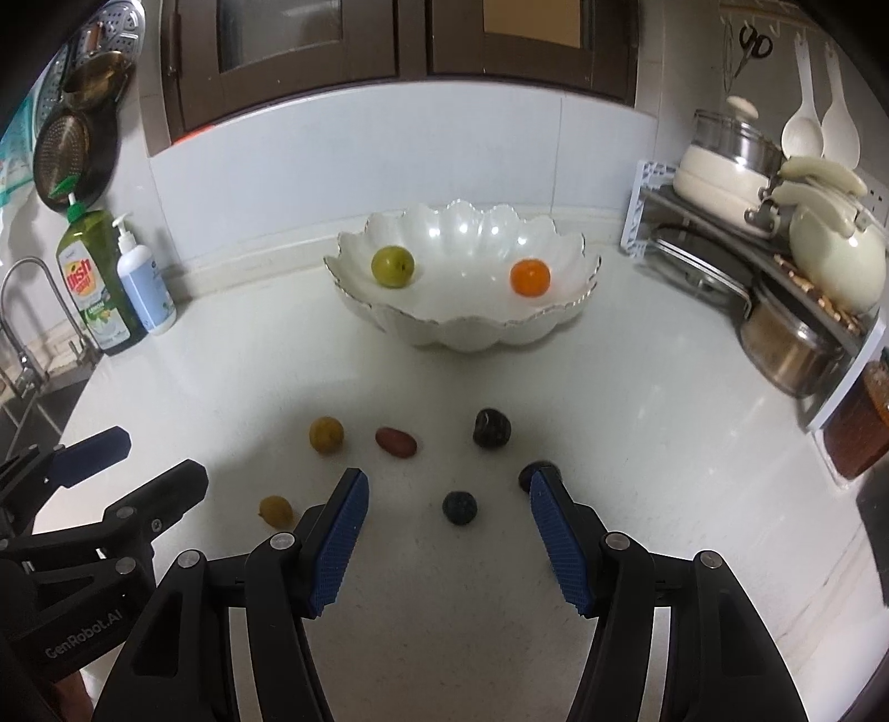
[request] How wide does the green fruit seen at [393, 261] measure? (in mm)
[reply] 48 millimetres
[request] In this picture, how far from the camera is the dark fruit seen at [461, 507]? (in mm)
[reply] 201 millimetres
